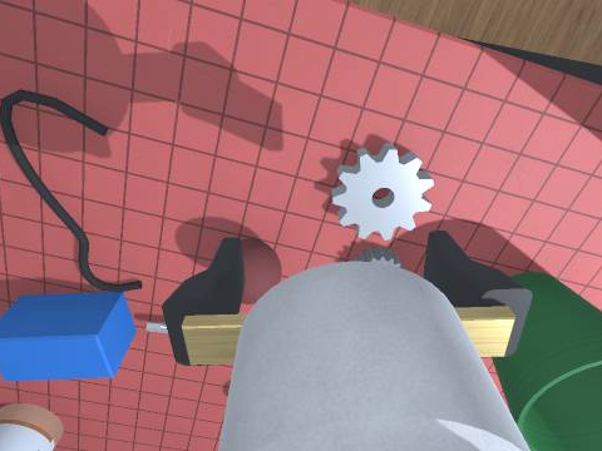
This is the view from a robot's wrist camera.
Straight-line distance, the gear near (378, 177) to the cup near (593, 395): 19.6 centimeters.
From the viewpoint of this photo, the gear near (378, 177) is 22.1 centimeters away.
Along the camera's viewing axis, the cup near (593, 395) is 24.9 centimeters out.
For the ball near (258, 269) versus the spot at (5, 391), the deeper object is the spot at (5, 391).
The direct distance between the ball near (258, 269) and the block near (62, 336) works out to 12.7 centimeters.
Measured from the camera, the closer of the spot at (320, 150) and the spot at (141, 441) is the spot at (320, 150).
